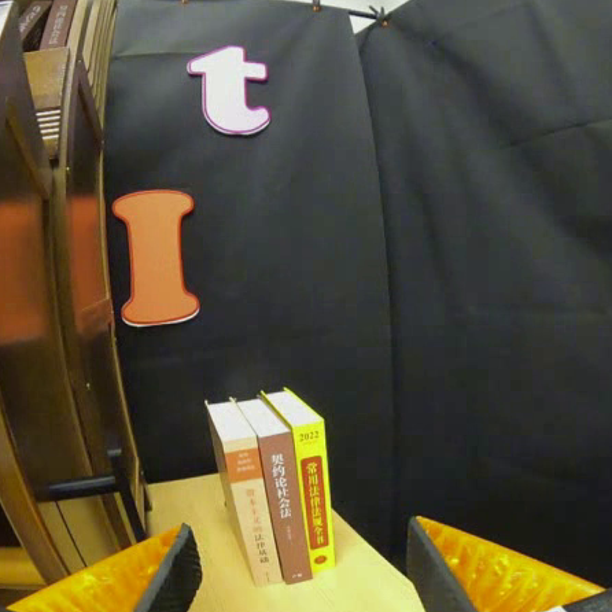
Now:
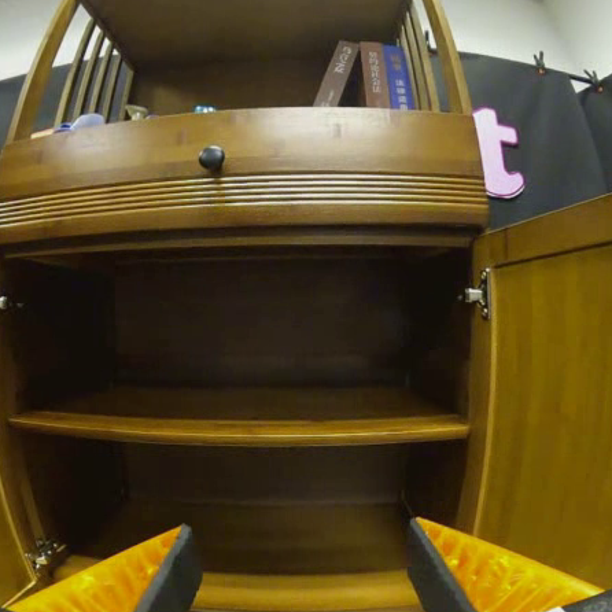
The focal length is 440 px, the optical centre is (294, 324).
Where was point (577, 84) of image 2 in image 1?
[357, 19]
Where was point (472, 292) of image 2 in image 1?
hidden
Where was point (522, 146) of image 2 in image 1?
[272, 81]
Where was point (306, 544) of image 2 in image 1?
hidden
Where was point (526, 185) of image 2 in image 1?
[271, 120]
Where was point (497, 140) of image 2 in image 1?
[240, 77]
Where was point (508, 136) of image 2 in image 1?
[256, 72]
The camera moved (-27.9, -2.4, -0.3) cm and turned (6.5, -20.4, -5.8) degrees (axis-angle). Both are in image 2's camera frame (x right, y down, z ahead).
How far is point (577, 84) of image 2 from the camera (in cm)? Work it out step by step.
Match in image 1: (357, 19)
Lens distortion: too large to triangulate
Depth by eye ≈ 113.3 cm
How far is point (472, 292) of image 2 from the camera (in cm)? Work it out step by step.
Match in image 1: hidden, so can't triangulate
Depth by eye ≈ 46.4 cm
